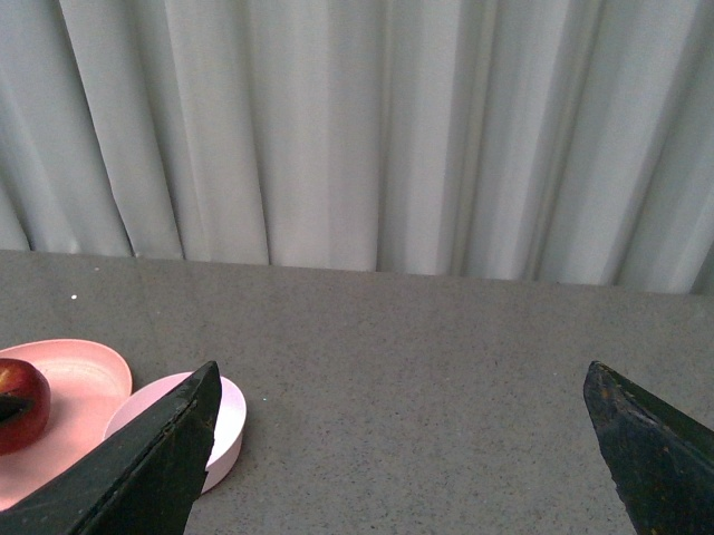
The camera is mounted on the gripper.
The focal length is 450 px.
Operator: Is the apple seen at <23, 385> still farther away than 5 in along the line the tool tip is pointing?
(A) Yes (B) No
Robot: (A) Yes
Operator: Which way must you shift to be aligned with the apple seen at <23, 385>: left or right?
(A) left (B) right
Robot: (A) left
